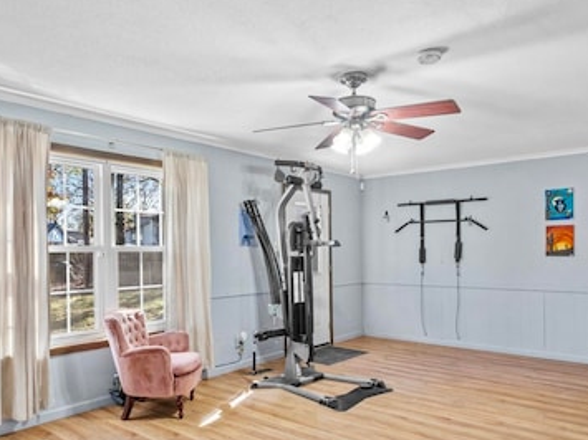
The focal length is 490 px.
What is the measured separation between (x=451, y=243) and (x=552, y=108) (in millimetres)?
3001

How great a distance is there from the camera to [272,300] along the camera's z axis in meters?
5.53

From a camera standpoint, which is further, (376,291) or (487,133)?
(376,291)

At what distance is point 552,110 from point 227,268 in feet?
11.6

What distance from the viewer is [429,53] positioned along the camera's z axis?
9.87 ft

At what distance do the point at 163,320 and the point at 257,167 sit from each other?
2195 millimetres

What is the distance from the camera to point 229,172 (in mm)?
5596

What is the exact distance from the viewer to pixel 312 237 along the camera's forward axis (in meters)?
4.99

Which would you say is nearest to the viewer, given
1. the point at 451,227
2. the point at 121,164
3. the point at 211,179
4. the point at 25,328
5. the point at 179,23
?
the point at 179,23

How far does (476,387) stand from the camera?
191 inches

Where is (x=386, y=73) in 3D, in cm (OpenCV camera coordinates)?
(62, -97, 336)

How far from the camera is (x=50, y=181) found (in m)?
4.06

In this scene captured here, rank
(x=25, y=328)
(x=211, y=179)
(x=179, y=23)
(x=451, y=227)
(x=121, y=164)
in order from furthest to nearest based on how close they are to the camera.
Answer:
1. (x=451, y=227)
2. (x=211, y=179)
3. (x=121, y=164)
4. (x=25, y=328)
5. (x=179, y=23)

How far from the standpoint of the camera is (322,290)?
23.3 ft

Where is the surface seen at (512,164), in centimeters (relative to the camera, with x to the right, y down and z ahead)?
(285, -71, 650)

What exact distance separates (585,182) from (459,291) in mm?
2073

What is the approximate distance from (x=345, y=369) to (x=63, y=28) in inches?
176

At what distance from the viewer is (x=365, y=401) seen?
440 cm

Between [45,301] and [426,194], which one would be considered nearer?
[45,301]

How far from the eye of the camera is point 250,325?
5718 mm

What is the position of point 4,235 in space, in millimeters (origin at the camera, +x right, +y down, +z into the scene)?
(-2130, 122, 3522)

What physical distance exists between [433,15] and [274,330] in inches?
149

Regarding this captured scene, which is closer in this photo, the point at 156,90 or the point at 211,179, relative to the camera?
the point at 156,90
